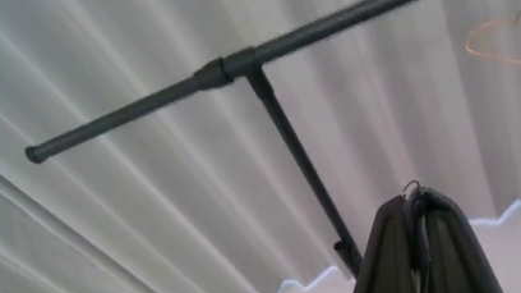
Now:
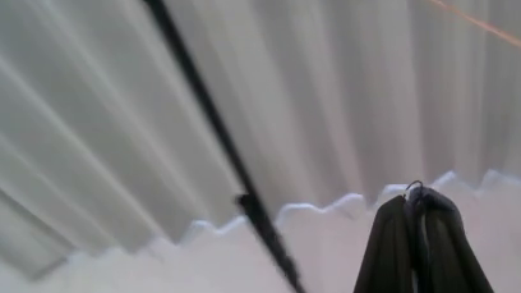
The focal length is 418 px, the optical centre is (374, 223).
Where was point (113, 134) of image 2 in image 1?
[213, 212]
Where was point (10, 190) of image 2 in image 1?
[136, 271]
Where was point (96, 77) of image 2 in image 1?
[199, 165]
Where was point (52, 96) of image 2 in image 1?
[167, 187]
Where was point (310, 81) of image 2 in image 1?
[375, 138]
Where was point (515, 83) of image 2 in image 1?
out of view
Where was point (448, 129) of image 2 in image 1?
[509, 160]
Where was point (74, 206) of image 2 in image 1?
[185, 279]
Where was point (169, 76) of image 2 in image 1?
[256, 154]
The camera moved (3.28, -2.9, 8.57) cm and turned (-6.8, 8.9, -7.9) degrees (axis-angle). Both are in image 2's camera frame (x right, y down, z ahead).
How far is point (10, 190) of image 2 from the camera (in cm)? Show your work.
In image 1: (136, 271)
Lens distortion: too large to triangulate
Depth by eye ≈ 130.3 cm
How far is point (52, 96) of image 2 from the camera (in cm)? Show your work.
In image 1: (167, 187)
Lens distortion: too large to triangulate
Depth by eye ≈ 110.5 cm
